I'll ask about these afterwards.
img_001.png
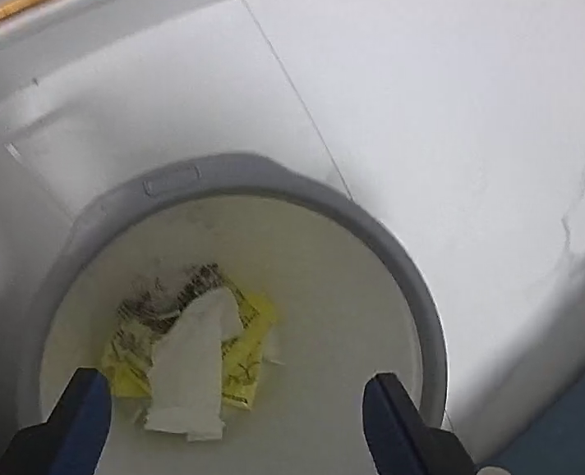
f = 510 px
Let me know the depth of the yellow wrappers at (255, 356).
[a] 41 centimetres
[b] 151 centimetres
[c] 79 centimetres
[a] 41 centimetres

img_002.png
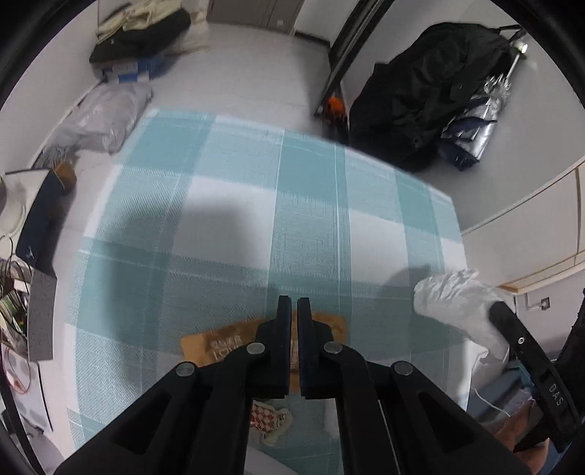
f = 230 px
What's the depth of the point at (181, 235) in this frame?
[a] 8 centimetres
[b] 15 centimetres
[b] 15 centimetres

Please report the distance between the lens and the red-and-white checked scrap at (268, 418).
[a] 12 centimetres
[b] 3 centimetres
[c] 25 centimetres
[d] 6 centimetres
[a] 12 centimetres

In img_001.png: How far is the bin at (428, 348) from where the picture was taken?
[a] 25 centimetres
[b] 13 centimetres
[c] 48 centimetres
[a] 25 centimetres

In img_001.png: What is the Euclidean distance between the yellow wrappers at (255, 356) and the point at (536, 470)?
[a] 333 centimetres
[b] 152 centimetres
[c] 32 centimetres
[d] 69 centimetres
[c] 32 centimetres

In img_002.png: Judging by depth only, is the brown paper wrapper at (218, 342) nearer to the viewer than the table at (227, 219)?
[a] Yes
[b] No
[a] Yes

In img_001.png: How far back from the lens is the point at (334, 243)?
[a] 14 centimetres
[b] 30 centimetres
[b] 30 centimetres

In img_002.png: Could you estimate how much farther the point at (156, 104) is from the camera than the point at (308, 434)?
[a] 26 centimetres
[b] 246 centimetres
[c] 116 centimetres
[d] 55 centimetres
[d] 55 centimetres

